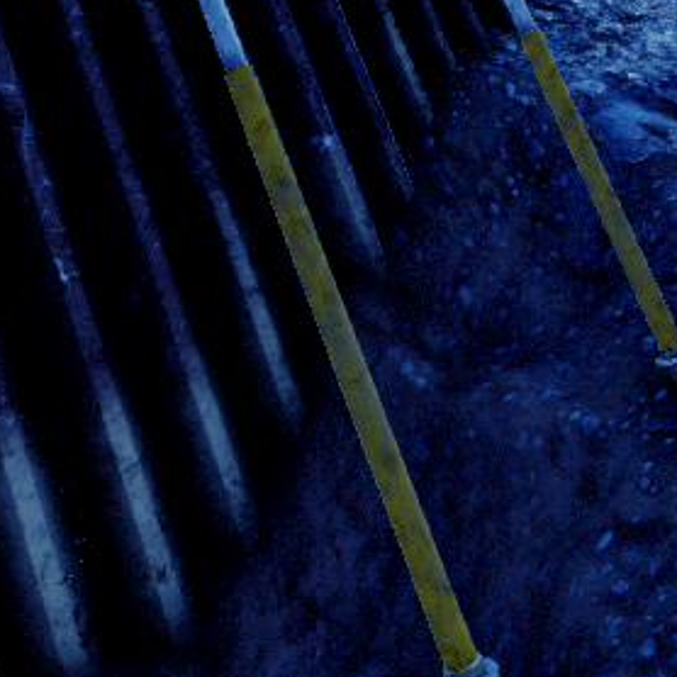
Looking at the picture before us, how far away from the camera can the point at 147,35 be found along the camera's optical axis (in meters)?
4.64

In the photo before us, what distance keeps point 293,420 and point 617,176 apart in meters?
2.53

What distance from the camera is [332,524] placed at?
4.33 meters

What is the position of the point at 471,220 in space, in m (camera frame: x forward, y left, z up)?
(5.30, -0.91, 0.83)

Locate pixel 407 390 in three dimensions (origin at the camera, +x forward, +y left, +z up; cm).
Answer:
(459, -39, -25)

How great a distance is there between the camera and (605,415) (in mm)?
3638

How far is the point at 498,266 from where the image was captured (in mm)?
5031

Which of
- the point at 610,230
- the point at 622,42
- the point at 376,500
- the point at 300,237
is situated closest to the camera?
the point at 300,237

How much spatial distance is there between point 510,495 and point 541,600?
22.3 inches

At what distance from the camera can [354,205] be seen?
5265 mm

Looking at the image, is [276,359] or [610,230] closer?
[610,230]

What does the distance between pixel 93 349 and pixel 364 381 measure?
2282 mm

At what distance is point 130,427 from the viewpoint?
424 cm

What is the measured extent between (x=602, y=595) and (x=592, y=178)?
1536 millimetres

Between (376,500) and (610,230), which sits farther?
(376,500)

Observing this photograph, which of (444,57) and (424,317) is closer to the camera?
(424,317)

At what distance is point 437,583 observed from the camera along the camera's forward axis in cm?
236

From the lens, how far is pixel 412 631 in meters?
3.81

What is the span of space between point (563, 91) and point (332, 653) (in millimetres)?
2733

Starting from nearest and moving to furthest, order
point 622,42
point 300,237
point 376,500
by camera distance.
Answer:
1. point 300,237
2. point 376,500
3. point 622,42

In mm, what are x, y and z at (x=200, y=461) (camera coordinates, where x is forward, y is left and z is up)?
(4459, 743, -616)

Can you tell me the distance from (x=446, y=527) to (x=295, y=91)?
2978mm

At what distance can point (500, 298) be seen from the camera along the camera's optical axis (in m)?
4.90
